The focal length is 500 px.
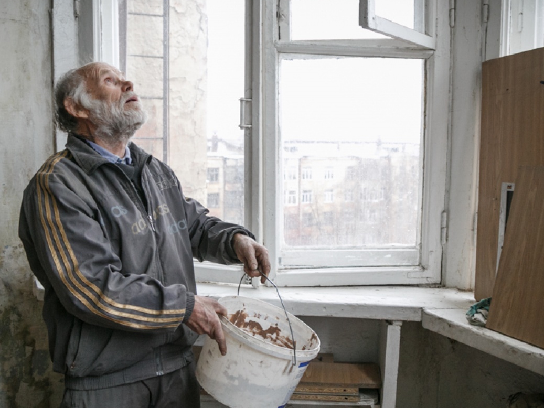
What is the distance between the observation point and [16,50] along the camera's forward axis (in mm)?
2001

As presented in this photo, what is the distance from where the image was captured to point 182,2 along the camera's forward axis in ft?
6.79

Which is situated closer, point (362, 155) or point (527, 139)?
point (527, 139)

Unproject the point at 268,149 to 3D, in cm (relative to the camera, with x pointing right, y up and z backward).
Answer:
(-1, 21, -196)

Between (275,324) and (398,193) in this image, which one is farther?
(398,193)

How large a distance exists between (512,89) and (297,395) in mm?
1279

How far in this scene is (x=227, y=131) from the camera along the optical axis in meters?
2.05

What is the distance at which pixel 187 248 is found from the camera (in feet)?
5.36

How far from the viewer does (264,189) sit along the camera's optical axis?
1.97m

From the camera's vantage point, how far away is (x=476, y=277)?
69.4 inches

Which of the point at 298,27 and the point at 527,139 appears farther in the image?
the point at 298,27

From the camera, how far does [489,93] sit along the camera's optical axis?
1.78 m

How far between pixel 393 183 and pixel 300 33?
0.69 metres

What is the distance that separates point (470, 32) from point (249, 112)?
34.3 inches

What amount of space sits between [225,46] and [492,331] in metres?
1.43

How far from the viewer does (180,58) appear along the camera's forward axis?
6.79 ft

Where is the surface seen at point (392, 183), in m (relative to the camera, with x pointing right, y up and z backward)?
(0.48, 0.08, -2.02)

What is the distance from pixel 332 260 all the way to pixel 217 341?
0.79 m

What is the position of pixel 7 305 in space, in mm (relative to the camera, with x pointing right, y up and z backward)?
(-1101, -423, -2038)

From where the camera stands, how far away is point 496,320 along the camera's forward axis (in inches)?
58.1

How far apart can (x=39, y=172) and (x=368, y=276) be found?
1262 mm
